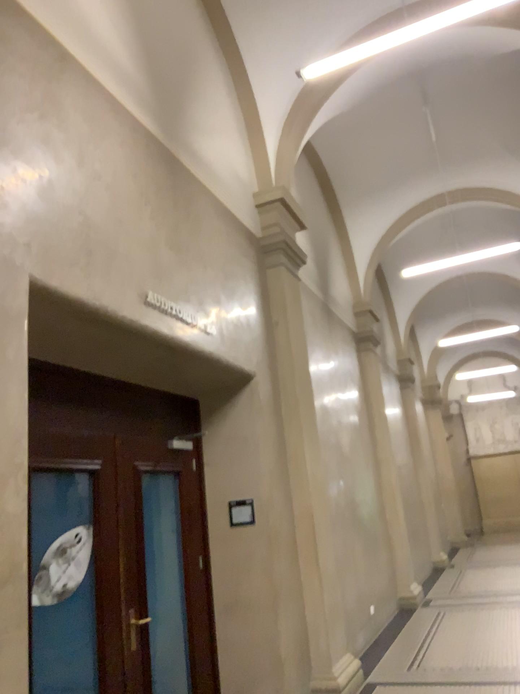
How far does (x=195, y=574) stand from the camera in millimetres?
4398

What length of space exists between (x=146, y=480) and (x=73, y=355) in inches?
44.5

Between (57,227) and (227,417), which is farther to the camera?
(227,417)

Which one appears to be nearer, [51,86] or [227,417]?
[51,86]

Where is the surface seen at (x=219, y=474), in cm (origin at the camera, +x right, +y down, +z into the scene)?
(-35, 107, 484)

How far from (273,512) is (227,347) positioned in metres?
1.42

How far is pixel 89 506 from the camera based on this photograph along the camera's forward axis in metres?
3.52

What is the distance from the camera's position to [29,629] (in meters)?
2.89

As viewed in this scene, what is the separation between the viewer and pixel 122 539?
3736mm

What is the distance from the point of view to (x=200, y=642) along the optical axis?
14.1 ft

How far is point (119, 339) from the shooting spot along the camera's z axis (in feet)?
11.4

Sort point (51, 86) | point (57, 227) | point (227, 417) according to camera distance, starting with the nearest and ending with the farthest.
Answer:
point (57, 227), point (51, 86), point (227, 417)

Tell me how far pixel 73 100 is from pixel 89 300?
116 cm

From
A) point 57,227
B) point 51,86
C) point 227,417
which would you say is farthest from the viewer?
point 227,417

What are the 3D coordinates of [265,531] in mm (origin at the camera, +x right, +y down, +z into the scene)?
(36, 1510, 4742)

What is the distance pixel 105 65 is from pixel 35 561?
2.97 m

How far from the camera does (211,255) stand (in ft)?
15.8

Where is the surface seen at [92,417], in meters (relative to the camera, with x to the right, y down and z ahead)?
(-1.08, 0.46, 3.74)

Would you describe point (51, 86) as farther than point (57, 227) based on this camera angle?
Yes

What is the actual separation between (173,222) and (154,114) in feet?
2.71

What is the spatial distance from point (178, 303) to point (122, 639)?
2.15 m

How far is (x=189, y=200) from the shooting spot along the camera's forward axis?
4570 millimetres

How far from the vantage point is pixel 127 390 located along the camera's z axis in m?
4.15
